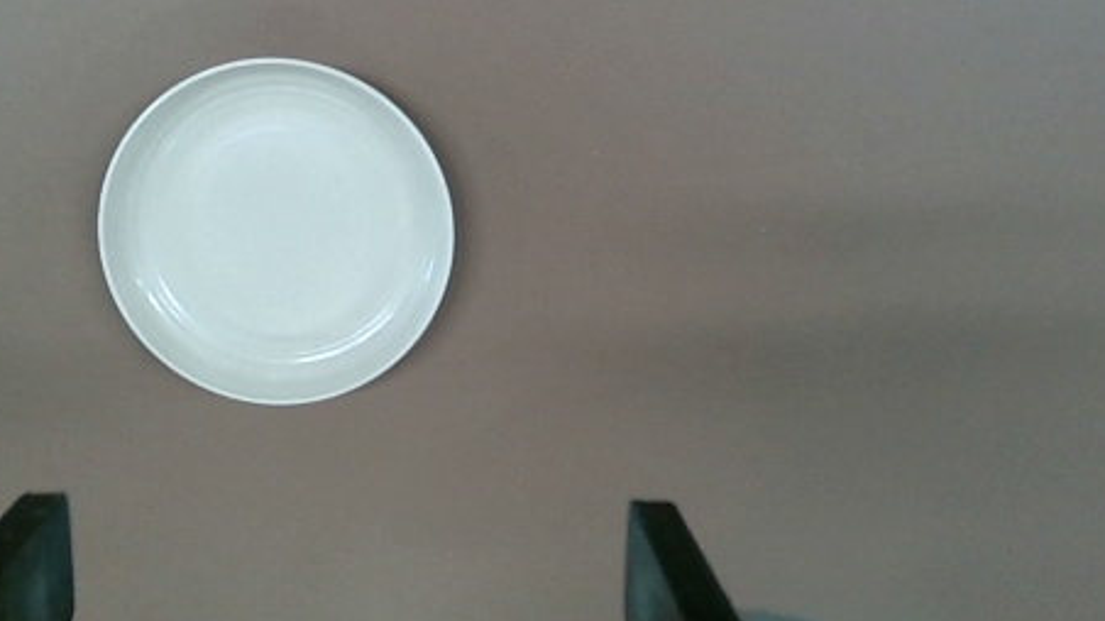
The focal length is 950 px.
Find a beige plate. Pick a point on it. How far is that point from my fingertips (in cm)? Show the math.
Where the fingertips would meet: at (357, 521), depth ≈ 16.4 cm
Beige plate: at (277, 233), depth ≈ 54.8 cm
Forward = object depth − fingertip depth = 54.8 − 16.4 = 38.4 cm
Right of the fingertips ≈ -7.1 cm
Down from the fingertips ≈ -2.7 cm
Distance = √(forward² + right² + down²) = √(38.4² + (-7.1)² + (-2.7)²) = 39.1 cm
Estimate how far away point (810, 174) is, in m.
0.540
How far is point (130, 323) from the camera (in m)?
0.541
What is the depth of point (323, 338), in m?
0.558
